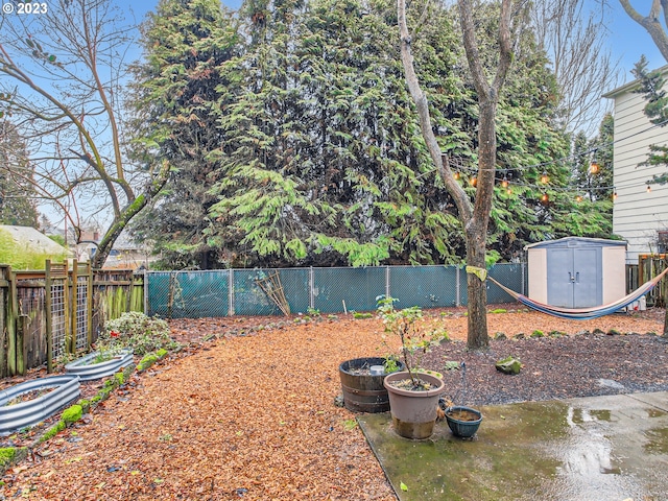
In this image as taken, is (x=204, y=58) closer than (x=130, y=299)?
No

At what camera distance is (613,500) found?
6.14 feet

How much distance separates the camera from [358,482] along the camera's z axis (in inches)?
83.4

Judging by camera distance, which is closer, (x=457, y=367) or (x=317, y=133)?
(x=457, y=367)

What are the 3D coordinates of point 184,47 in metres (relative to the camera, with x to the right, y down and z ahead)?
(-3.73, -5.05, 9.15)

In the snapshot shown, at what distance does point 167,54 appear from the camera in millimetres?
9164

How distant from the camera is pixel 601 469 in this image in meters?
2.16

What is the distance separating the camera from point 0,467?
7.04 feet

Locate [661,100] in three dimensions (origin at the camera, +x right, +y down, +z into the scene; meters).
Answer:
(4.57, -2.09, 5.13)

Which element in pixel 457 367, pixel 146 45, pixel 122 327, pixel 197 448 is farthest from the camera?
pixel 146 45

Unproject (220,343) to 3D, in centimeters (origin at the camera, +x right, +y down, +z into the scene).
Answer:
(-173, 143, 562)

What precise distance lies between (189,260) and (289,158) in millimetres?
3429

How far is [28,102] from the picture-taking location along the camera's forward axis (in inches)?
266

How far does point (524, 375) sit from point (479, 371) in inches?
17.1

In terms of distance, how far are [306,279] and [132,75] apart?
6.79 metres

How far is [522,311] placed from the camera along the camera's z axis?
27.3ft

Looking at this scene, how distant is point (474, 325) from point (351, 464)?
9.25 ft

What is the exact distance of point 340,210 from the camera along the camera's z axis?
8.70m

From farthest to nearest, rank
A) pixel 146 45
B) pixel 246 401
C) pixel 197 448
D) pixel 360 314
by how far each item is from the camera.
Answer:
pixel 146 45 > pixel 360 314 > pixel 246 401 > pixel 197 448

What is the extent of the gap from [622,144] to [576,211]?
6.35ft

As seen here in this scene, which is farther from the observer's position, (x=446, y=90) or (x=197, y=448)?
(x=446, y=90)

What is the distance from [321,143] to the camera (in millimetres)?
9203

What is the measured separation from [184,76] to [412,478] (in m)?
10.1
